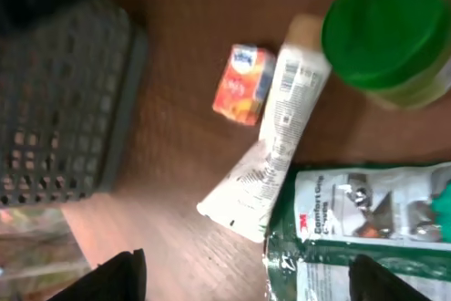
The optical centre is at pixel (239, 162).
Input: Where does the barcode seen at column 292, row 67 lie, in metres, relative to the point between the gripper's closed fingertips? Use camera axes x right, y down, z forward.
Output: [0.043, -0.113, 0.149]
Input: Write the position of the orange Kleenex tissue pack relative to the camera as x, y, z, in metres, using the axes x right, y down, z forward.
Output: [0.008, -0.089, 0.311]
